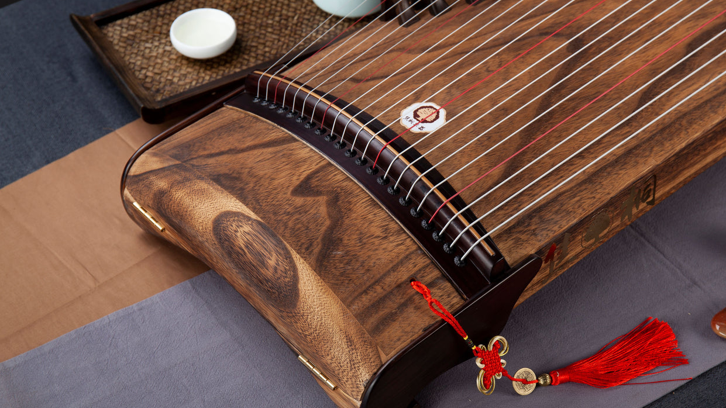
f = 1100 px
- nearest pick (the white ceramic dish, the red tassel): The red tassel.
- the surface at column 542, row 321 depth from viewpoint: 96.9 cm.
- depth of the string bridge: 89.0 cm.
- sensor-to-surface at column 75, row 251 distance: 101.9 cm.
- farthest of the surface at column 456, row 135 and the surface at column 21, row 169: The surface at column 21, row 169.
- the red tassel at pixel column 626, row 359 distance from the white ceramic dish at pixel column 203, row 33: 53.2 cm.
